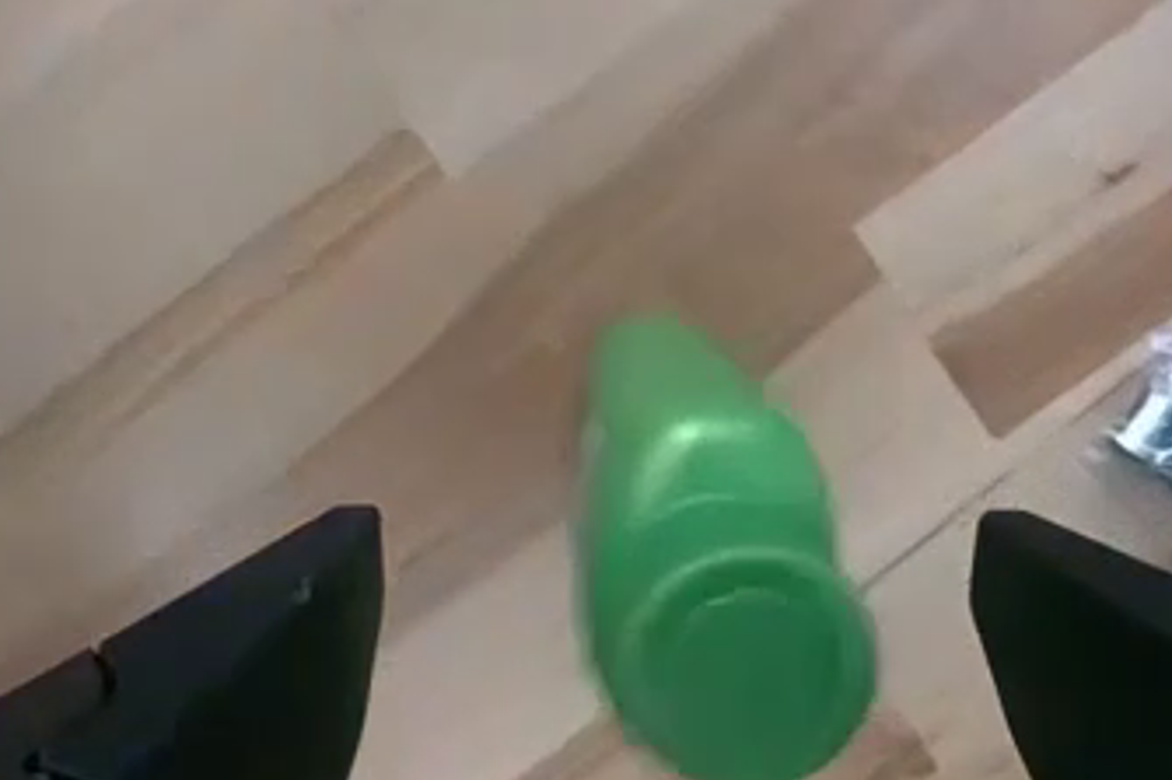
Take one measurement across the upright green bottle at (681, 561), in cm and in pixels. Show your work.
True size: about 2.3 cm
Opposite edges: (580, 593), (830, 514)
Size in pixels = sqrt((830 - 580)^2 + (593 - 514)^2) = 262 px
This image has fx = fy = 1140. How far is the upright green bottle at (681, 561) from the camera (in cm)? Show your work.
Depth = focal length * true size / size in pixels = 1140 * 2.3 / 262 = 10.0 cm
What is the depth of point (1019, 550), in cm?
9.5
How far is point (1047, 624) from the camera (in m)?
0.091
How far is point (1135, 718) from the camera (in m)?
0.080
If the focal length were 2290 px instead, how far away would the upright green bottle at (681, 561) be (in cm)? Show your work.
Depth = focal length * true size / size in pixels = 2290 * 2.3 / 262 = 20.1 cm
